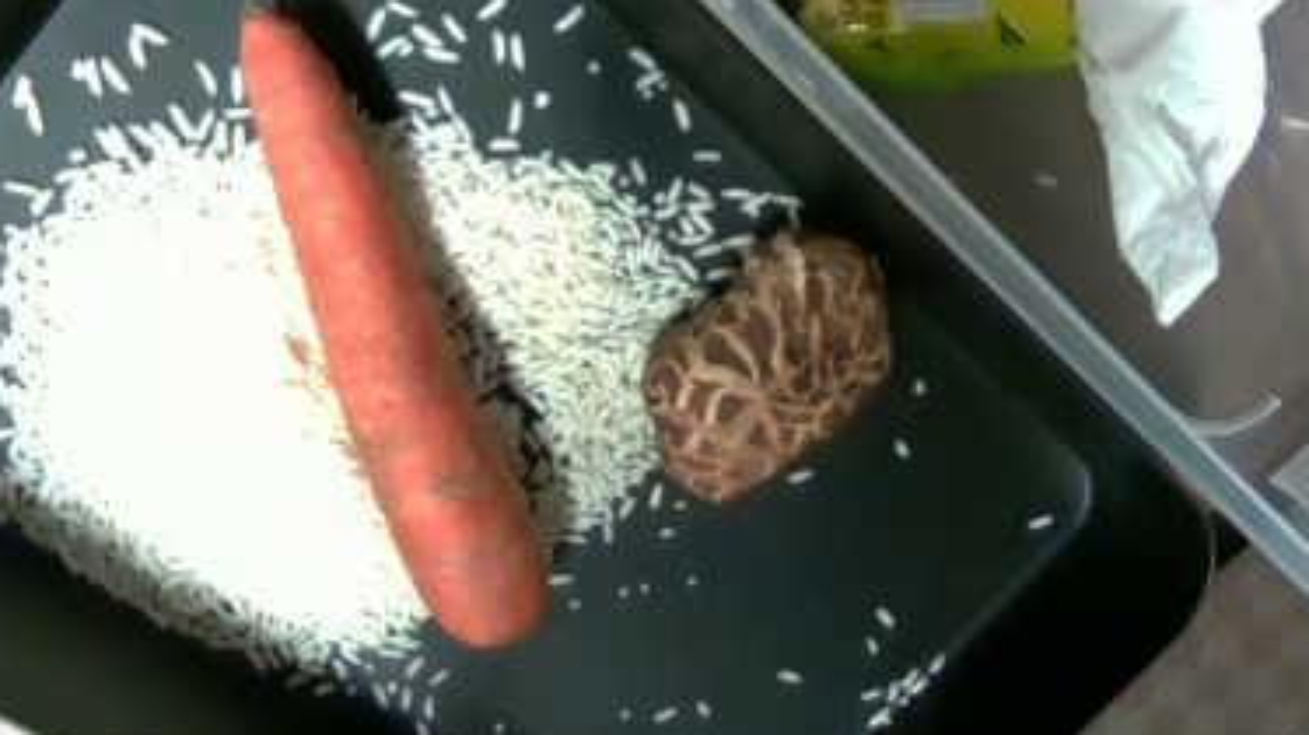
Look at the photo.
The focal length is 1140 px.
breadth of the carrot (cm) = 2.3
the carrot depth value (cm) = 22.9
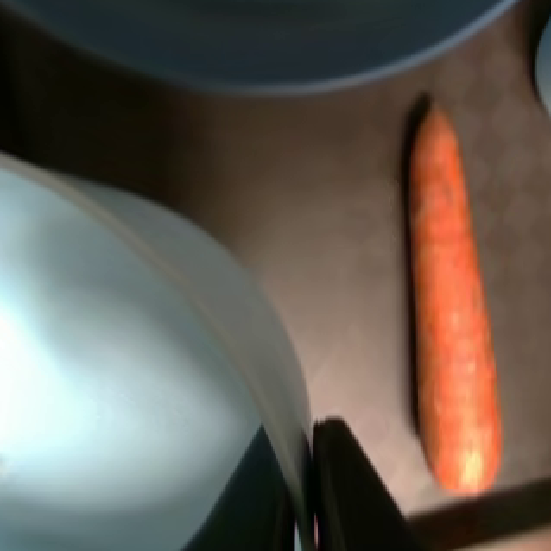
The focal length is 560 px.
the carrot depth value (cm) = 18.4
